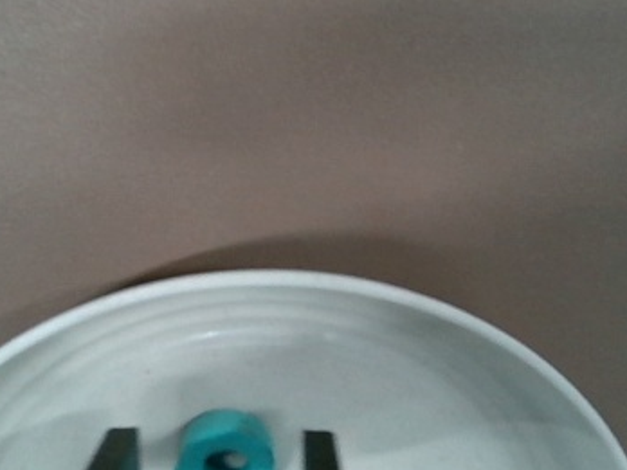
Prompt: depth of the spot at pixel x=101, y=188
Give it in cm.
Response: Estimated at 16.2 centimetres.

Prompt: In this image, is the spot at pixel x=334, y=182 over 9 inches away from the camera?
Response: Nope

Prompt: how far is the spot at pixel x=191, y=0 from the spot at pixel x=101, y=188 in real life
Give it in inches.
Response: They're about 1.9 inches apart.

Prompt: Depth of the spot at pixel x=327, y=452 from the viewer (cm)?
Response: It's about 14.5 centimetres away.

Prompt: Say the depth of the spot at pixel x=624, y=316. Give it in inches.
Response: It's 7.3 inches away.

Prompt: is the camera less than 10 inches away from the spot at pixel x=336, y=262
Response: Yep

